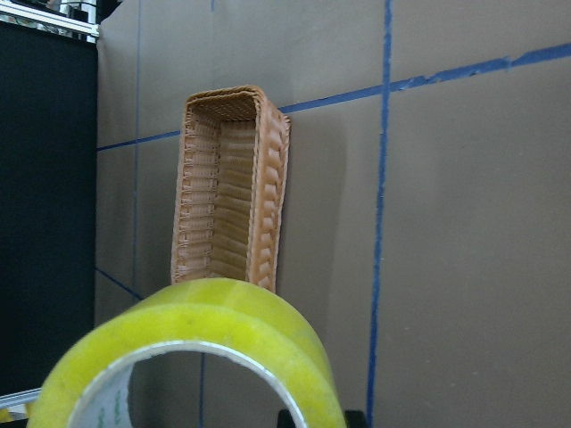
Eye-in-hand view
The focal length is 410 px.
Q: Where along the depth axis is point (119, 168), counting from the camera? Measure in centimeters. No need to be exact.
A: 120
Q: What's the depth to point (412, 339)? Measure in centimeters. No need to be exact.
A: 41
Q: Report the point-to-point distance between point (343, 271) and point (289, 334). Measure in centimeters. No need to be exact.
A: 37
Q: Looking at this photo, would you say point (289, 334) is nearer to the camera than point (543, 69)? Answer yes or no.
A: Yes.
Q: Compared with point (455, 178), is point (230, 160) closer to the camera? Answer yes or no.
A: No.
